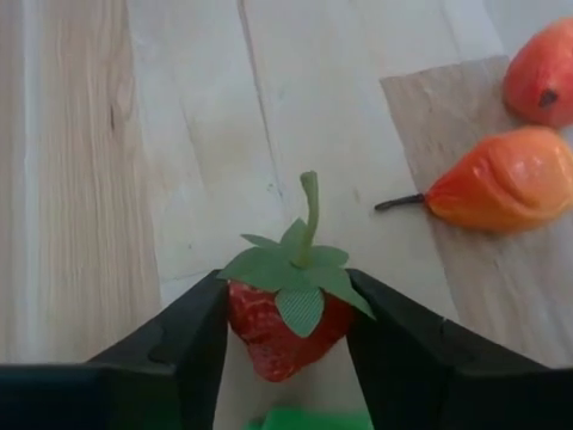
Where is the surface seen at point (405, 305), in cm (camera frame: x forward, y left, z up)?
(8.3, -2.5, -1.9)

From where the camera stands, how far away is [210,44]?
5.76 inches

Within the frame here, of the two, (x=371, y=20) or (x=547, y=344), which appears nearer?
(x=547, y=344)

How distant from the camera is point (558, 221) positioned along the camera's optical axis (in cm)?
12.6

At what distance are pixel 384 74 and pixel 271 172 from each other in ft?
0.181

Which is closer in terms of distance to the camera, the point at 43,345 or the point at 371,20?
the point at 43,345

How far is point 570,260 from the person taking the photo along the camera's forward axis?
12.2 centimetres

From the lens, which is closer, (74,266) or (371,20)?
(74,266)

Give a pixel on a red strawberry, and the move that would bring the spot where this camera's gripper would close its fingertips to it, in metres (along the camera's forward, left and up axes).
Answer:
(287, 323), offset (-0.024, 0.001, -0.004)

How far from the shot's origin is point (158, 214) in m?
0.127

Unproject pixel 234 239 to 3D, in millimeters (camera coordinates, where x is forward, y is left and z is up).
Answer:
(124, 17, -8)

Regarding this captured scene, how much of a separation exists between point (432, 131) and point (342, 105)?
0.104 ft

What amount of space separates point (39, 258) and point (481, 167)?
5.46 inches

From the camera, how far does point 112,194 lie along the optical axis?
129mm

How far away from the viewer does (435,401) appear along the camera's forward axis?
2.46 inches

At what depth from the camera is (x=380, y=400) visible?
8.2 cm

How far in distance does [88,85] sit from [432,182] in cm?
12.9

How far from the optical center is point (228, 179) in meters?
0.130
